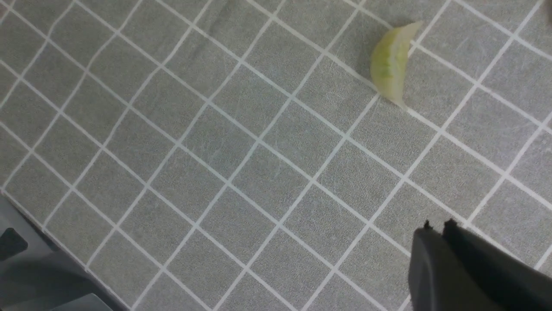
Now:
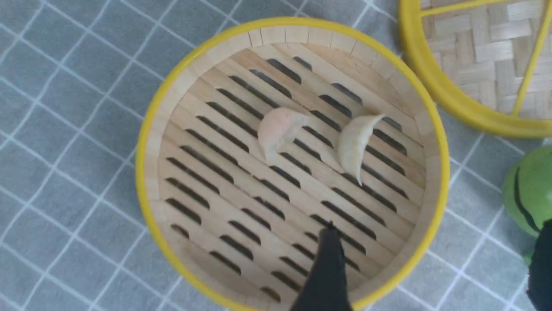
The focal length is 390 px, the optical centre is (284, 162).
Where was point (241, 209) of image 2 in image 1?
out of view
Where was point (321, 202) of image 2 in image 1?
out of view
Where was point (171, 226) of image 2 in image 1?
out of view
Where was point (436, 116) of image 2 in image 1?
out of view
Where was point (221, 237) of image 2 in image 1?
out of view
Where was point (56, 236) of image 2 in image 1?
out of view
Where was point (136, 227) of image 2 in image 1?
out of view
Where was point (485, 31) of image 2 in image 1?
out of view
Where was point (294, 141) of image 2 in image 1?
out of view
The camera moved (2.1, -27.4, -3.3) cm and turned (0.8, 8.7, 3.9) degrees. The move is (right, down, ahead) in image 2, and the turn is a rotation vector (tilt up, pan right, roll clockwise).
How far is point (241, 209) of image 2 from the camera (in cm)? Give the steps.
Match in image 1: out of view, so can't triangulate
Depth ~ 30.7 cm
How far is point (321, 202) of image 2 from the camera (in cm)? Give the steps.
Match in image 1: out of view, so can't triangulate
Depth ~ 30.6 cm
